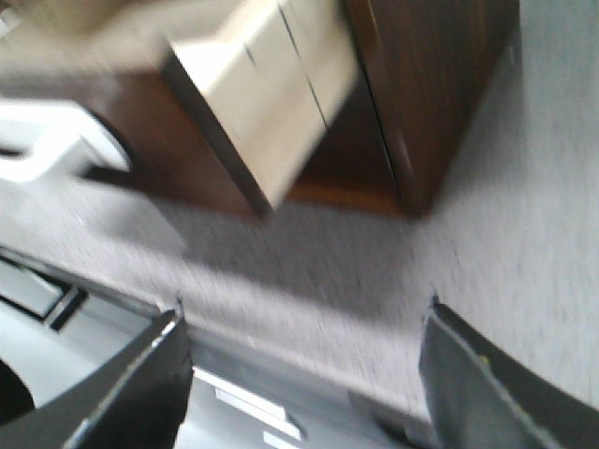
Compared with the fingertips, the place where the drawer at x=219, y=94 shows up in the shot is higher.
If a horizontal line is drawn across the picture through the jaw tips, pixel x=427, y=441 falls below it.
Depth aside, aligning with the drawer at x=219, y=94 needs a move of 0.030 metres to the left and 0.053 metres up.
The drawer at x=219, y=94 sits 0.168 metres from the camera.
